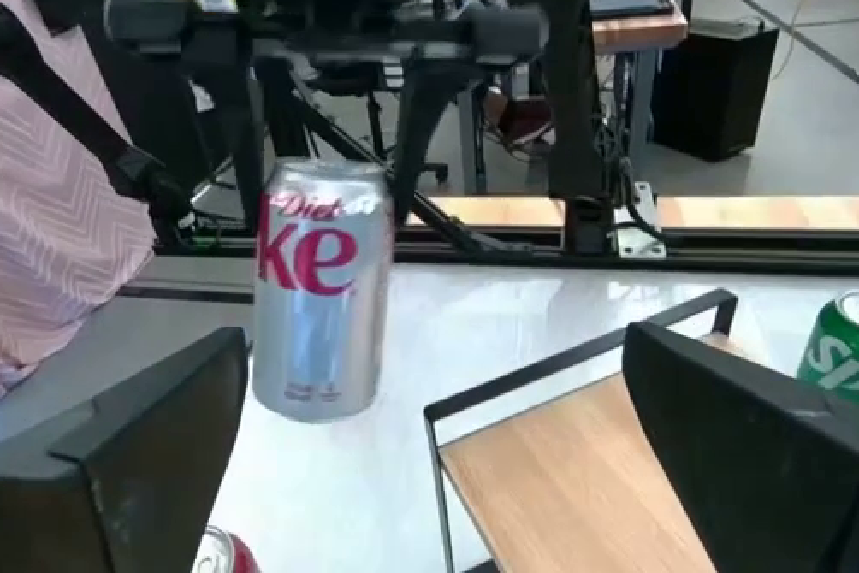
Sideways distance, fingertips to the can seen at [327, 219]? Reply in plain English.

About 35 mm to the left.

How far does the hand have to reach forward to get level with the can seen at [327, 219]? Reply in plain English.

134 mm ahead.

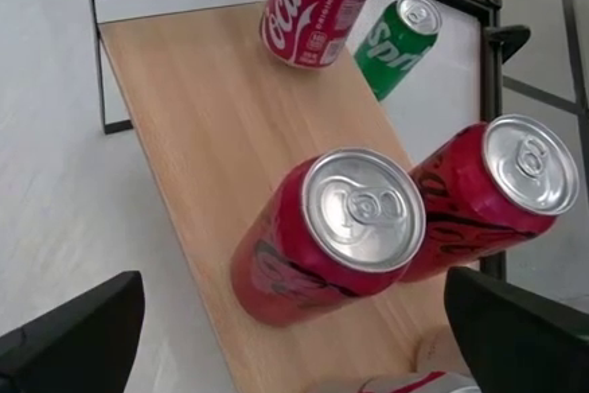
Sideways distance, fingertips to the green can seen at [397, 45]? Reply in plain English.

About 141 mm to the right.

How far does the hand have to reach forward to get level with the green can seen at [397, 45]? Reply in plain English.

403 mm ahead.

